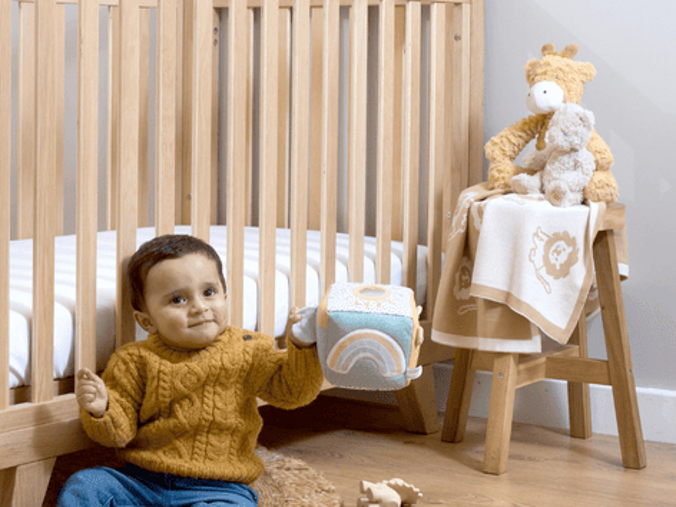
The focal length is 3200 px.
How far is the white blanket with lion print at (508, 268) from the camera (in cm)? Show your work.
Opposite edges: (531, 197), (501, 352)
Real size: about 24.3 cm
Size in pixels = sqrt((531 - 501)^2 + (352 - 197)^2) = 158 px
Depth = focal length * real size / size in pixels = 3200 * 24.3 / 158 = 492.2 cm
